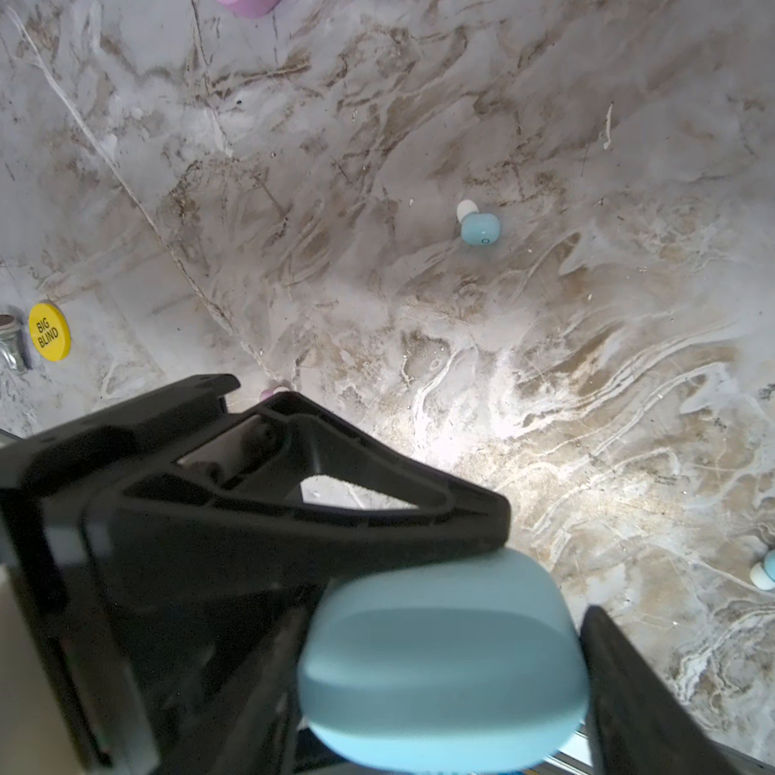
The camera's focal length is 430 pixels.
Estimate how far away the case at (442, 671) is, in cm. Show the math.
Physical size ~ 5.5 cm
Endpoints: (299, 699), (580, 646)
Size in the image = sqrt((580 - 299)**2 + (699 - 646)**2) = 286 px
Depth = focal length * physical size / size in the image = 430 * 5.5 / 286 = 8.3 cm
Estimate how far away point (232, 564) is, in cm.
8.5
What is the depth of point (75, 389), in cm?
41.4
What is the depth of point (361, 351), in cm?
29.2
